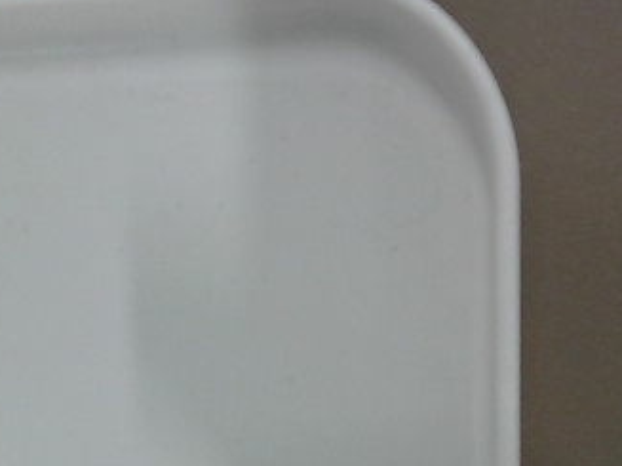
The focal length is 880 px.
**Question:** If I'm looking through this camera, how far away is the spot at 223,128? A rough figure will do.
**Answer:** 19 centimetres or so.

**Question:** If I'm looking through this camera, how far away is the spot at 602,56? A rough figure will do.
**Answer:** 18 centimetres or so.

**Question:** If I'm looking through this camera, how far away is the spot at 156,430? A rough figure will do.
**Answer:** 20 centimetres or so.

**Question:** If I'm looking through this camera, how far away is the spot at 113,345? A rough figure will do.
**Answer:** 20 centimetres or so.

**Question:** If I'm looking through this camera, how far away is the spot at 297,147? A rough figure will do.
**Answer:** 19 centimetres or so.

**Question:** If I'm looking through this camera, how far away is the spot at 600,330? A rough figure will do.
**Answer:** 19 centimetres or so.

